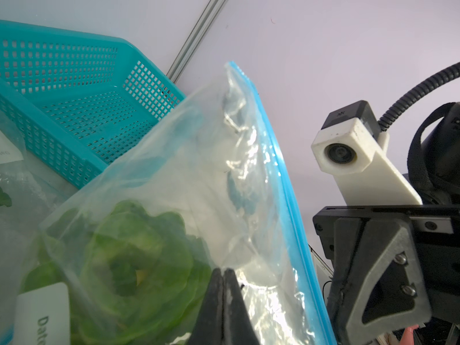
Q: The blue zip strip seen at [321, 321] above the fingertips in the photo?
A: no
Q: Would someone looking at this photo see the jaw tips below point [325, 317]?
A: no
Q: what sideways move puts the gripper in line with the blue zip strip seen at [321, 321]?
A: right 5.0 centimeters
